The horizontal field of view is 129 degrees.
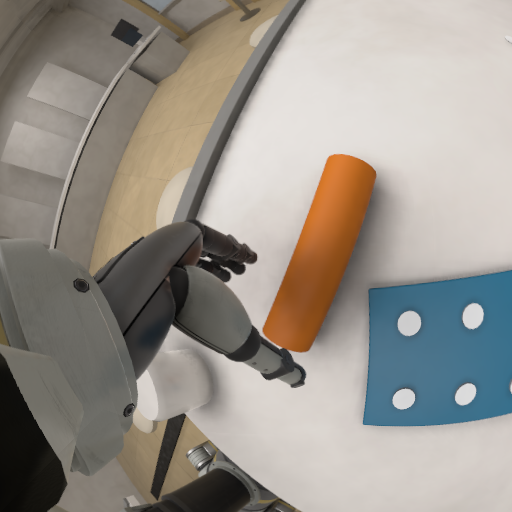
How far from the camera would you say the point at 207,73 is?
2.035 metres

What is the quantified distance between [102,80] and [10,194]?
3.367m

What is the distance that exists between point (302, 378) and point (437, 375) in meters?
0.140

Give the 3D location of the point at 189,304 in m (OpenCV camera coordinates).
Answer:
(-0.022, 0.016, 0.073)

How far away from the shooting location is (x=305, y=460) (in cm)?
19.3

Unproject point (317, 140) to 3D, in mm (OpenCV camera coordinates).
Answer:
(77, -145, 252)

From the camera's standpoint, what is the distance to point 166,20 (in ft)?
8.443

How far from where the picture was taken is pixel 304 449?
0.649ft

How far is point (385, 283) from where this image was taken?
7.45 inches

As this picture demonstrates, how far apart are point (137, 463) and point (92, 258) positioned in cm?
340.5

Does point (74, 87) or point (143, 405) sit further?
point (74, 87)

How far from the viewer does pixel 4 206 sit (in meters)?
2.482

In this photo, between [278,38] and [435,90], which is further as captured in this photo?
[278,38]

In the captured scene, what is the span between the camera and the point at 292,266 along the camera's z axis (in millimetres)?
197

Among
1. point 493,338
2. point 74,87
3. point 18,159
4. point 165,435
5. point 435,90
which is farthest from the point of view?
point 74,87

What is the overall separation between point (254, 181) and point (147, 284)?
265 millimetres

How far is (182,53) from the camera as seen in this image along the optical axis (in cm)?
261.5

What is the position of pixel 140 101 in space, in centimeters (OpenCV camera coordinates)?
(-202.3, -270.6, 296.6)

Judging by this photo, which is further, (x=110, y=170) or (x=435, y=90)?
(x=110, y=170)

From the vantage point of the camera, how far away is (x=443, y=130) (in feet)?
0.524

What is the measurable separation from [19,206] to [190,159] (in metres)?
4.465

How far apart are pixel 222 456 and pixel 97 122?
13.987ft

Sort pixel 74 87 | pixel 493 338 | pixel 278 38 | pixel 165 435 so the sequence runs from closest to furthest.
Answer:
pixel 493 338 → pixel 278 38 → pixel 165 435 → pixel 74 87
